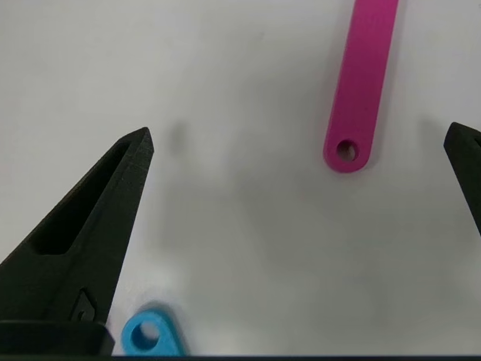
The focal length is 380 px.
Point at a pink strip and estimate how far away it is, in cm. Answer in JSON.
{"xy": [351, 127], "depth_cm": 15.1}
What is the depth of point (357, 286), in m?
0.148
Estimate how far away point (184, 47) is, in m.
0.165
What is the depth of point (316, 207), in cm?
15.3
